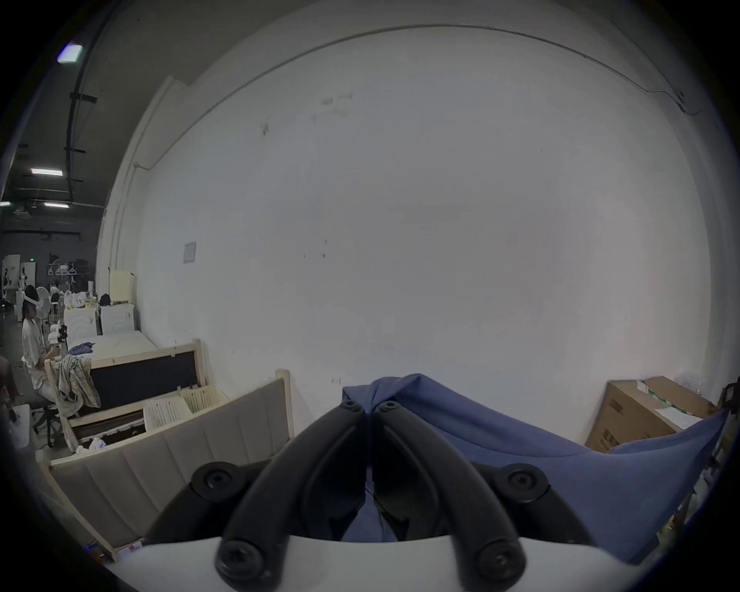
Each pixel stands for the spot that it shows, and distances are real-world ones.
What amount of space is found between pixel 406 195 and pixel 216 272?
112.8cm

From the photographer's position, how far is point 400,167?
2.505ft

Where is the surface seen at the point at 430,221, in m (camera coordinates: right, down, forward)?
(0.216, -0.271, 0.738)

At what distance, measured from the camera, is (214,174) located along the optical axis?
1.152m

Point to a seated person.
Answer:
(33, 351)

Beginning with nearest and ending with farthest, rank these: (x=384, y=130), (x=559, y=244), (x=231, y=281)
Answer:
(x=559, y=244), (x=384, y=130), (x=231, y=281)

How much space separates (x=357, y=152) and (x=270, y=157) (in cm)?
53.9

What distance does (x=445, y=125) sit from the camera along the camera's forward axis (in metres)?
0.689

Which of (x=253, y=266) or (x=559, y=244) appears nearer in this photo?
(x=559, y=244)

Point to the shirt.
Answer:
(521, 459)

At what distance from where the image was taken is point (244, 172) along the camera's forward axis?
3.412 feet

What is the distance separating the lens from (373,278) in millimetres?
810

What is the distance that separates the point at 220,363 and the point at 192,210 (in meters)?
1.156

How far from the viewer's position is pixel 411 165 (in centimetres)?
74.9

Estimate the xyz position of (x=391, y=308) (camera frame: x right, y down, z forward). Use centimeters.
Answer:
(7.5, 4.2, 79.2)

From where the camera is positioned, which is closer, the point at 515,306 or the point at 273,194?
the point at 515,306

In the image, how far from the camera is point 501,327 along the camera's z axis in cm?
66.7

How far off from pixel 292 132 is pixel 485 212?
1067 millimetres

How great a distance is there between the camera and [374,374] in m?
0.813
